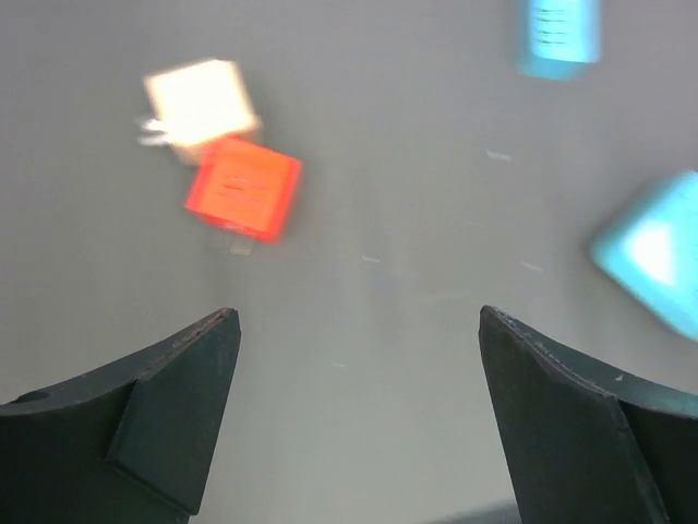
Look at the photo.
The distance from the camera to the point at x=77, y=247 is 0.343 m.
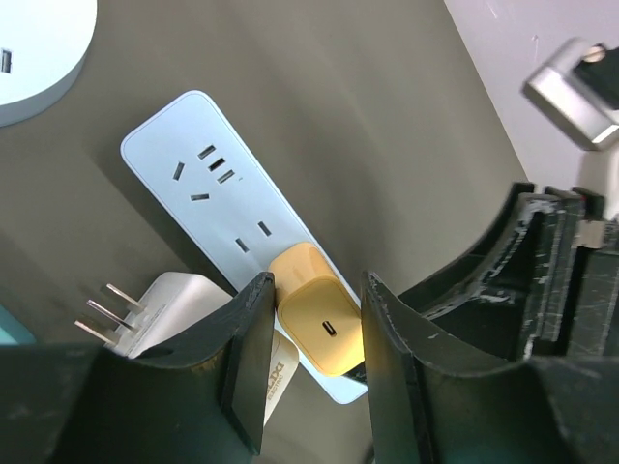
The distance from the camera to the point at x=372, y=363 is 0.107 m.
